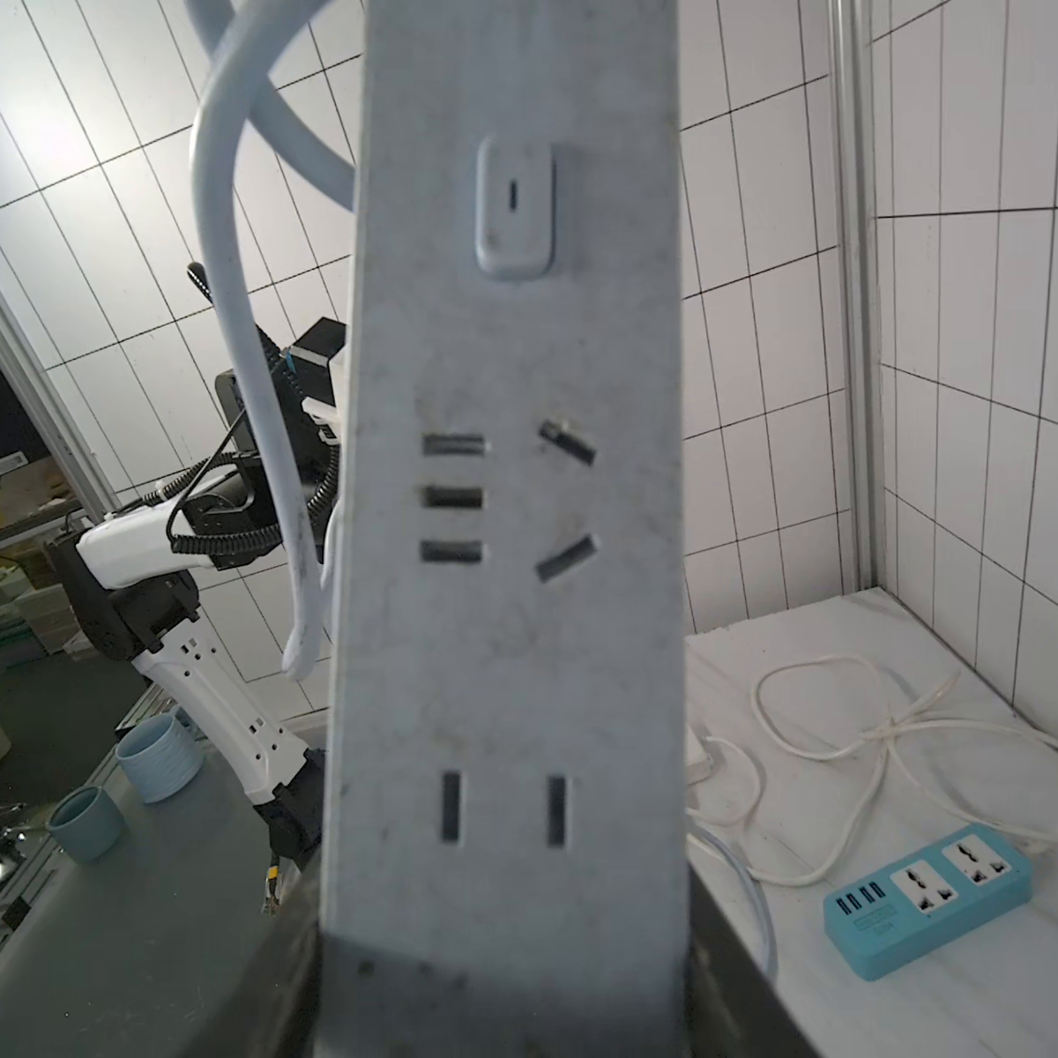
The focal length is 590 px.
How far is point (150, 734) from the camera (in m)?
0.93
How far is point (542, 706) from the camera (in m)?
0.07
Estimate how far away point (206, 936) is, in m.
0.67
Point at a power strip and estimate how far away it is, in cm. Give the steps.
Position in the image: (935, 894)
Opposite edges: (835, 945), (1018, 851)
Size in the image = √((1018 - 835)² + (945 - 851)²) = 206 px
True size ≈ 17.0 cm
Distance = focal length · true size / size in the image = 590 · 17.0 / 206 = 48.7 cm
